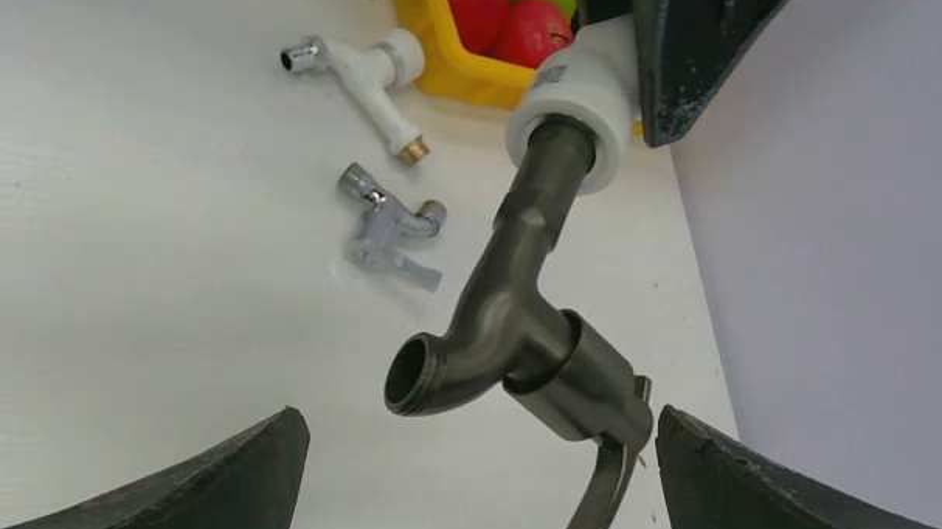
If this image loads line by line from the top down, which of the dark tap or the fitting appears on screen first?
The fitting
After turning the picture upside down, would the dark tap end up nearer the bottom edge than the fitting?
No
